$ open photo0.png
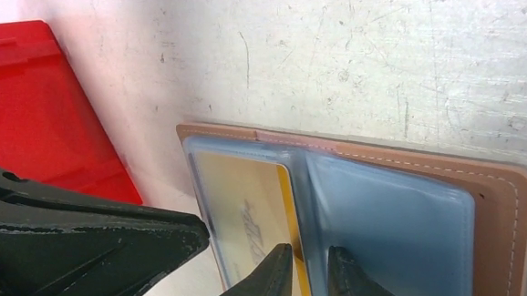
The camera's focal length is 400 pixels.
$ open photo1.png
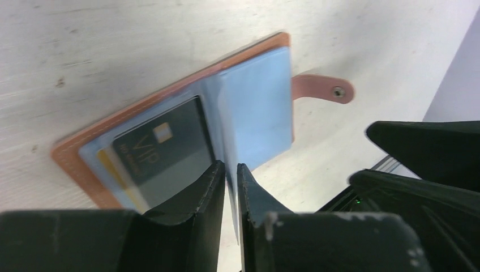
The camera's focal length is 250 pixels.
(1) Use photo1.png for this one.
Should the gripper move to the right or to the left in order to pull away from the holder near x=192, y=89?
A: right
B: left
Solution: A
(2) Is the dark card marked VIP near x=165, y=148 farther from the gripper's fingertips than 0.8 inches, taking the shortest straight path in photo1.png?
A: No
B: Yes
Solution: B
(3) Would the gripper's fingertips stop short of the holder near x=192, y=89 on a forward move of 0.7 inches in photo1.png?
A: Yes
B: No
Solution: A
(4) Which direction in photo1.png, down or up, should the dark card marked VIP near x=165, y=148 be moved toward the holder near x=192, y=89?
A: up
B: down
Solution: A
